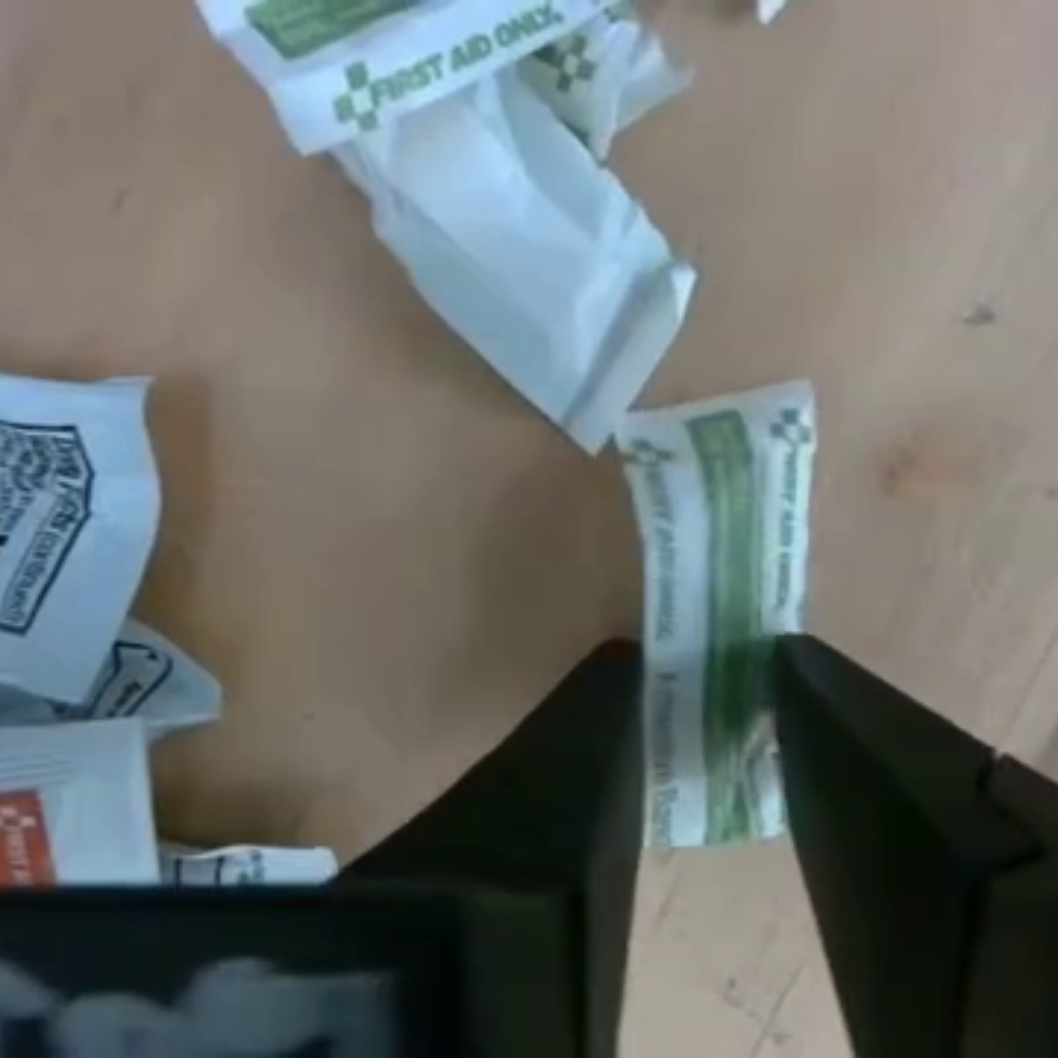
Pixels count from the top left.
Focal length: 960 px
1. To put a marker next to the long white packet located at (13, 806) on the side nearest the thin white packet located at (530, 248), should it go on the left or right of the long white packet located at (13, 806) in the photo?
Right.
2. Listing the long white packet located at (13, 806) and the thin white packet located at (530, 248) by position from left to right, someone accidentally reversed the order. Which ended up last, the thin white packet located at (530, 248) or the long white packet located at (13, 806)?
The long white packet.
